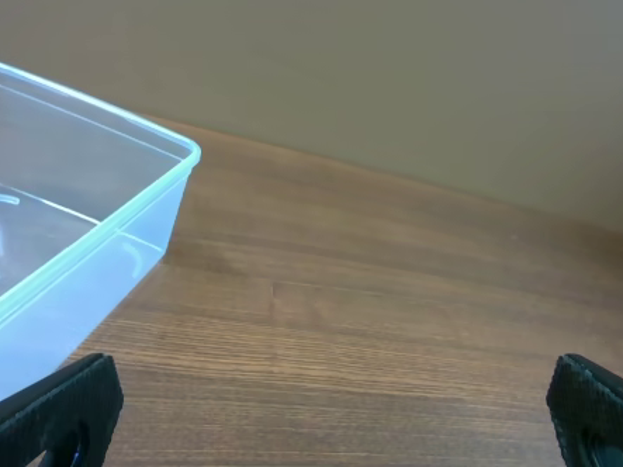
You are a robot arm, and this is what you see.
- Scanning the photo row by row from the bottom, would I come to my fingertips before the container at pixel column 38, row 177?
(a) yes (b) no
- (a)
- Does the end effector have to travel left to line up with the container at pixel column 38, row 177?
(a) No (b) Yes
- (b)
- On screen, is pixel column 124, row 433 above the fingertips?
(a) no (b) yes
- (a)
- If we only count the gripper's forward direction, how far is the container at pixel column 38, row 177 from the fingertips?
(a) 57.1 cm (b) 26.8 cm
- (b)
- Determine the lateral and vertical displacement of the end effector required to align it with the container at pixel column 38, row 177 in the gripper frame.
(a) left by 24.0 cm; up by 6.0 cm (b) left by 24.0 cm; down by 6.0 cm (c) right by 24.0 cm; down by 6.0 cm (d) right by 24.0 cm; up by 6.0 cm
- (b)
